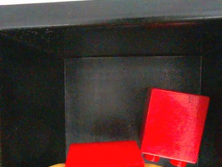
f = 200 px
Input: Say whether point x=95, y=43 is located less than 8 inches from the camera that shot this. Yes or no?
Output: yes
Input: Which is closest to the camera between point x=110, y=117 and point x=200, y=42?
Output: point x=200, y=42
Input: depth of point x=158, y=154
Use inches.
Output: 4.4 inches
Input: Point x=215, y=38 closer than 8 inches to the lens? Yes or no?
Output: yes
